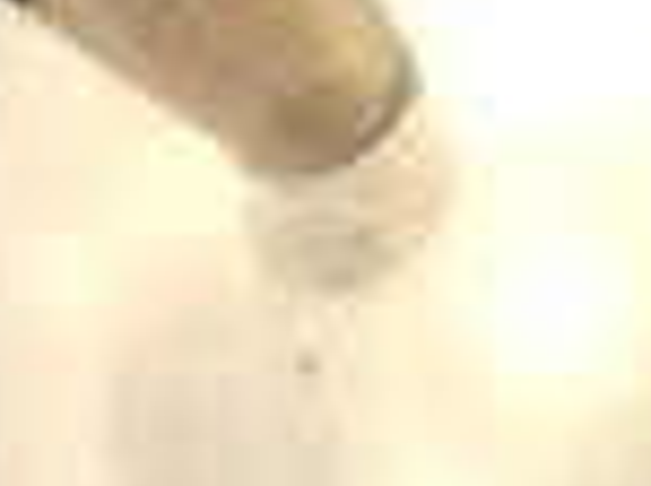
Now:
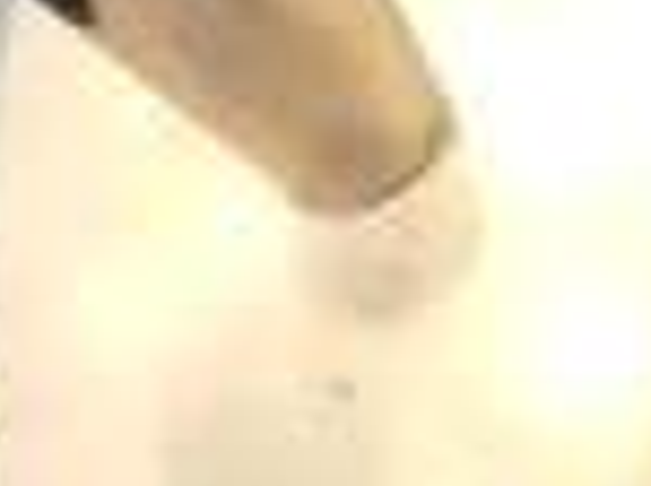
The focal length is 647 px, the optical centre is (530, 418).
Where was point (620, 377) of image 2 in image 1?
[594, 344]
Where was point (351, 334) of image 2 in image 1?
[313, 304]
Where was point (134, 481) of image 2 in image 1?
[94, 467]
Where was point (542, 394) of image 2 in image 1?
[513, 364]
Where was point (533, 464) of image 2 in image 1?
[506, 437]
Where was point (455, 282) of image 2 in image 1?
[419, 247]
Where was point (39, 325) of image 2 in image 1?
out of view
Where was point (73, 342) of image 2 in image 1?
[27, 325]
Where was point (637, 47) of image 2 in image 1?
out of view
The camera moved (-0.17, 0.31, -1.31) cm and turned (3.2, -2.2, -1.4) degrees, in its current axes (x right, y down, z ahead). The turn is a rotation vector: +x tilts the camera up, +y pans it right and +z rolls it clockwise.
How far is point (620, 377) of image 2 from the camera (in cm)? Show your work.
In image 1: (594, 344)
Lens distortion: small
Without the rotation = (594, 344) rotated by (-3.2, 2.2, 1.4) degrees = (620, 382)
Disparity in y = 382 - 377 = 5 px, too small to triangulate
Depth: about 29.6 cm
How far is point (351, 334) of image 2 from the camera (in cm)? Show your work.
In image 1: (313, 304)
Lens distortion: too large to triangulate
Depth: about 32.0 cm
